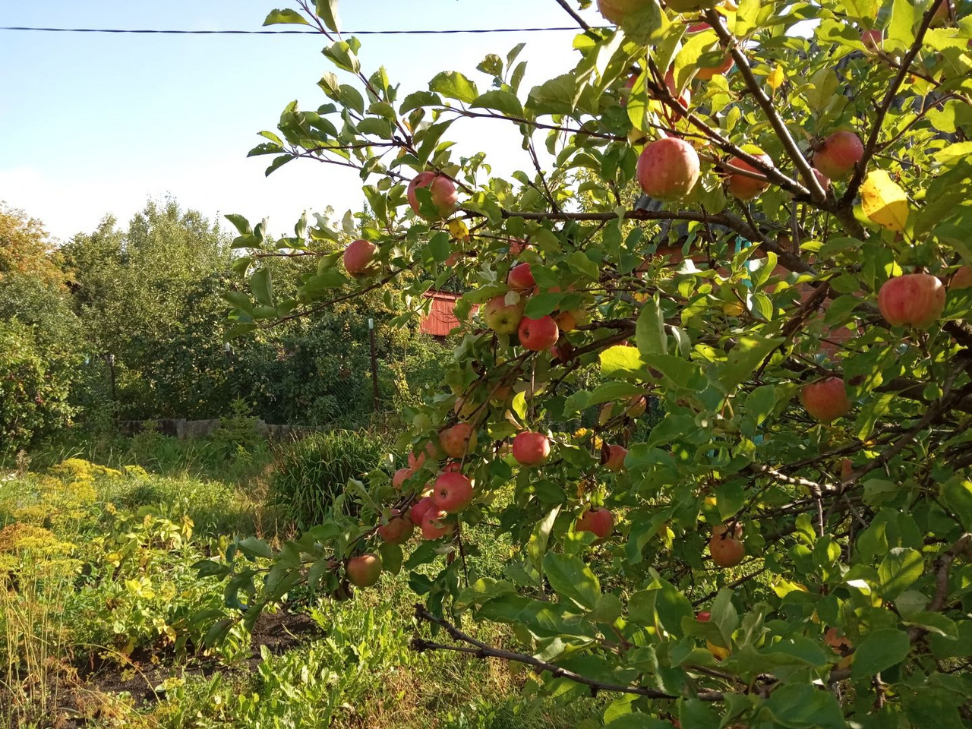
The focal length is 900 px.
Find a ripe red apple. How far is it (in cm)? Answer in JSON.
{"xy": [912, 301], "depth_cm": 96.2}
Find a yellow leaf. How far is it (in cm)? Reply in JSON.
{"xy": [884, 201], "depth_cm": 96.5}
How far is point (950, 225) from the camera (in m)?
0.910
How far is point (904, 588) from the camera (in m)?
0.886
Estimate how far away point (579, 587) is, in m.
0.861
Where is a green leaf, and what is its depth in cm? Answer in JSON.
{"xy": [746, 358], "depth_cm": 91.3}
